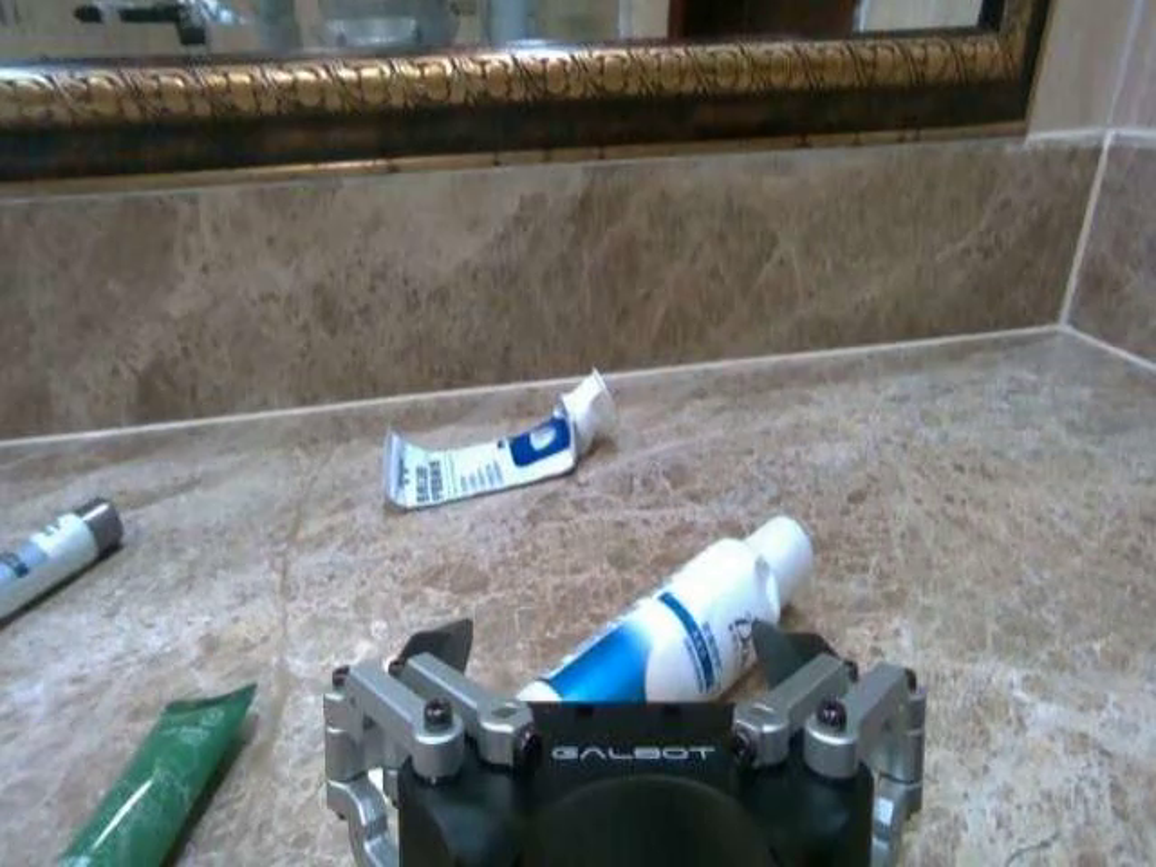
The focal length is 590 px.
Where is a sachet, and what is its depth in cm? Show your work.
Position in the image: (492, 461)
Edge pixels: (385, 482), (613, 411)
Apparent span = √((613 - 385)² + (482 - 411)²) = 239 px
Real span ≈ 14.4 cm
Depth = focal length · real span / apparent span = 590 · 14.4 / 239 = 35.5 cm
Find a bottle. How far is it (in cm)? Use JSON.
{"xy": [674, 629], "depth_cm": 20.8}
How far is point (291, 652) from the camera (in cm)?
25.8
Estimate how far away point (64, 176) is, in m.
0.374
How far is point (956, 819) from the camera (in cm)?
19.4
